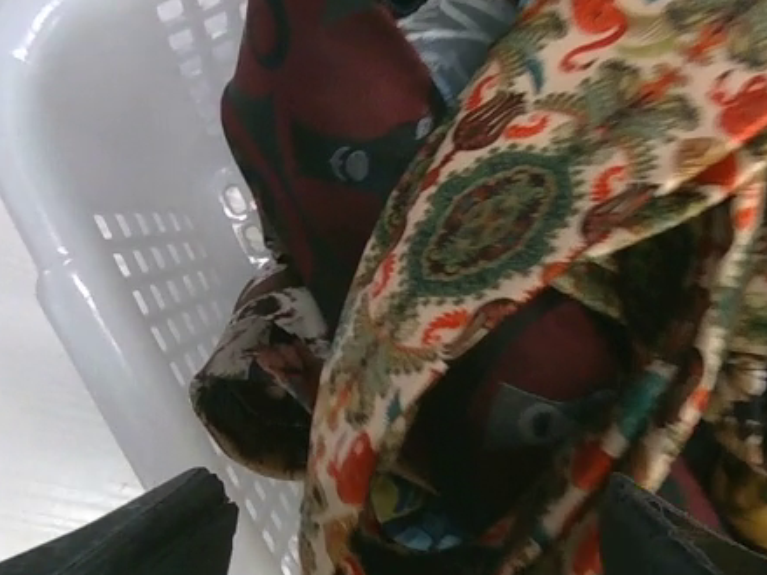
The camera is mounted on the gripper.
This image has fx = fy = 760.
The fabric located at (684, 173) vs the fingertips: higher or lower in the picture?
higher

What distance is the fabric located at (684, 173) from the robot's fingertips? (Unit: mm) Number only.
80

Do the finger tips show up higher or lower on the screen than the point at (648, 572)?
higher

